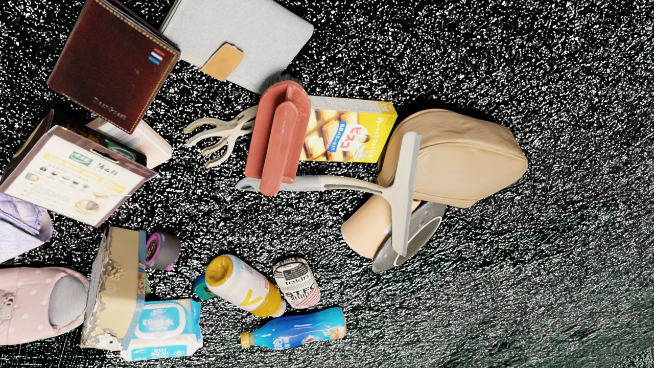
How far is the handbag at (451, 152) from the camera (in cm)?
66.5
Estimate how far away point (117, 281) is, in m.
0.603
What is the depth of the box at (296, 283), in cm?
86.7
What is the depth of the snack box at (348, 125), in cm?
61.5
